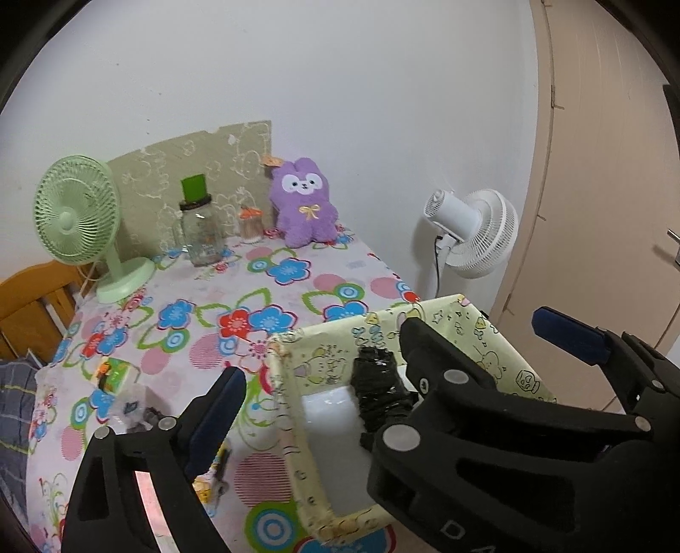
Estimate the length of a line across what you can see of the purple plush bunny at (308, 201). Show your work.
True size ≈ 11.9 cm
Edge pixels: (277, 210), (329, 196)
Size in the image = √((329 - 277)² + (210 - 196)²) = 54 px
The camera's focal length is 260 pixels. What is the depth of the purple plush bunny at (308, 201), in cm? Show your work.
Distance from the camera = focal length · true size / size in the image = 260 · 11.9 / 54 = 57.3 cm
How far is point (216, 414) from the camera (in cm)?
8.1
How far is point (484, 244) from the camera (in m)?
0.624
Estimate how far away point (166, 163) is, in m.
0.451
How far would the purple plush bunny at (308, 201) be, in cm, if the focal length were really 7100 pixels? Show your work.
Distance from the camera = focal length · true size / size in the image = 7100 · 11.9 / 54 = 1564.6 cm
